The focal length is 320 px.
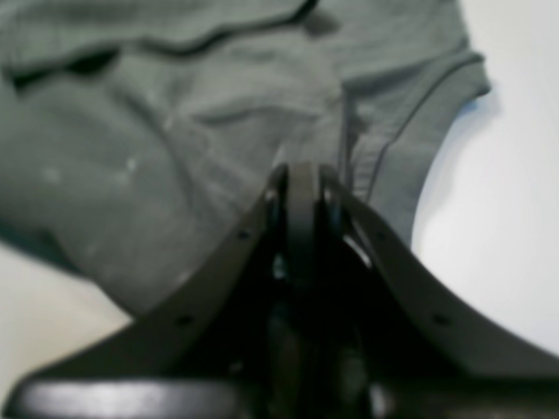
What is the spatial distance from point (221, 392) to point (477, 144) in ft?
0.512

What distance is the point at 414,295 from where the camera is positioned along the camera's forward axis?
0.197ft

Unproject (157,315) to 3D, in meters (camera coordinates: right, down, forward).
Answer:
(-0.022, 0.019, 0.061)

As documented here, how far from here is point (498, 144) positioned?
0.144m

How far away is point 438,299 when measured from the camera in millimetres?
59

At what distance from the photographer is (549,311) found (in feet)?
0.350

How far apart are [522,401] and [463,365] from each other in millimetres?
10

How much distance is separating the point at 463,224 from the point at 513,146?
55mm

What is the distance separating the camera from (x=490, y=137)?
0.146 m

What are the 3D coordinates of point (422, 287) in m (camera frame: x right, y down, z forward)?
(0.029, 0.016, 0.063)

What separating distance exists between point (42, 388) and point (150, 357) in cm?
1.3

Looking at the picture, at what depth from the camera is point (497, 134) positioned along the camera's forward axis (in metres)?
0.147

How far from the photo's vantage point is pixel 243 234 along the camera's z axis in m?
0.086

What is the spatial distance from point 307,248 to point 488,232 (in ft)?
0.272

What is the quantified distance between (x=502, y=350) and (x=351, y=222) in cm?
4.6

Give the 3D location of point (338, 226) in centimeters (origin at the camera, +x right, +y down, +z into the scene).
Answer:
(1.7, 0.5, 8.9)

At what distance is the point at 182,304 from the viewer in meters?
0.063

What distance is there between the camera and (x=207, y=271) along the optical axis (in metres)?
0.073
